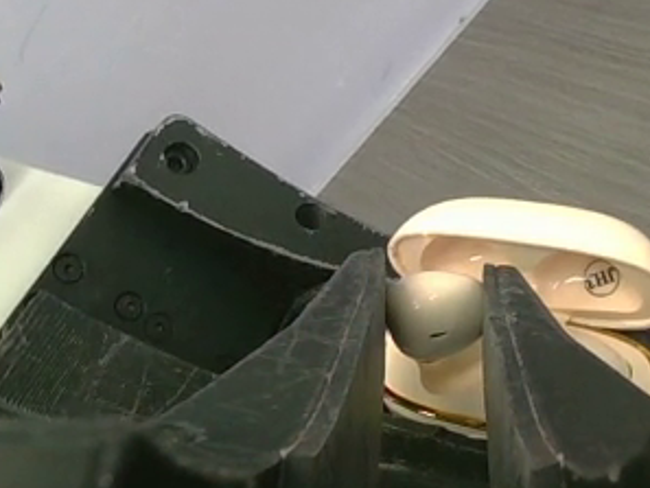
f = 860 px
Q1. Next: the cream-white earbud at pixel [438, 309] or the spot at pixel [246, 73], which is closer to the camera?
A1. the cream-white earbud at pixel [438, 309]

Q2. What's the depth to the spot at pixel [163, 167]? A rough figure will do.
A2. around 19 centimeters

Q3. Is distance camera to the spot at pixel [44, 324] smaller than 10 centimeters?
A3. no

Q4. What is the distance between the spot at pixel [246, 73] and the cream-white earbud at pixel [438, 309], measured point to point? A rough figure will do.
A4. around 58 centimeters

